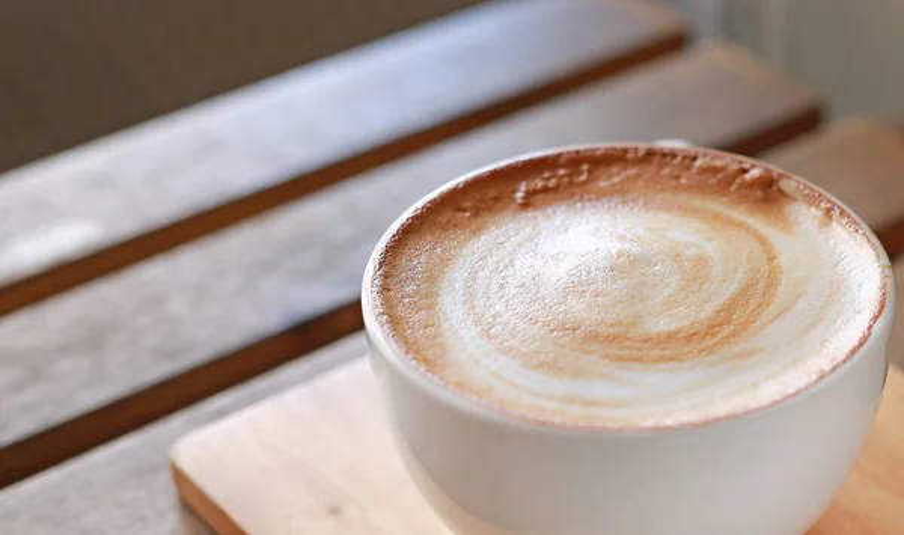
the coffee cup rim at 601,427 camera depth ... 366 millimeters.
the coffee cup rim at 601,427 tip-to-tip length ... 100 millimeters.
